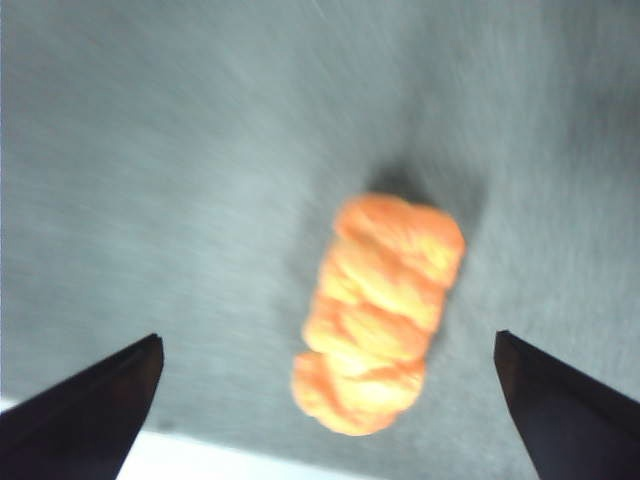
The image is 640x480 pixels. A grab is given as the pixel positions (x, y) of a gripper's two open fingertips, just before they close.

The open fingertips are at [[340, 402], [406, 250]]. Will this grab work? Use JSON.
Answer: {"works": false, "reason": "finger_hits_object"}

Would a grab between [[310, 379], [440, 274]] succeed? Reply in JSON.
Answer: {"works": false, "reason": "too_narrow"}

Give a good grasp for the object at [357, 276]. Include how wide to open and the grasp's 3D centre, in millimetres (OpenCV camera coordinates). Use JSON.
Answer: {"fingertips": [[306, 283], [452, 335]], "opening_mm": 74, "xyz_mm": [24, 34, 218]}

